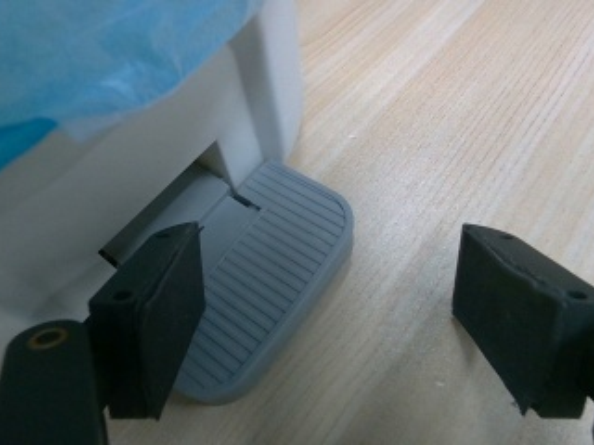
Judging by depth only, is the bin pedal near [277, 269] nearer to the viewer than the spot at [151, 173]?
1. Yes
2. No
2. No
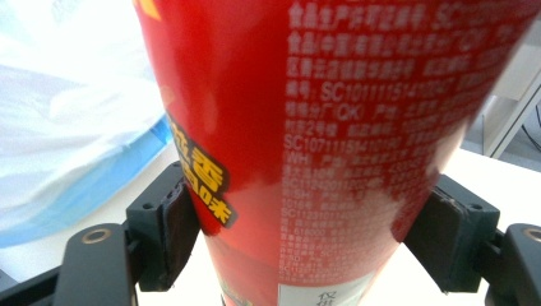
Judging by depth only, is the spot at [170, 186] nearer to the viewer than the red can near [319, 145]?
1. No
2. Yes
1. No
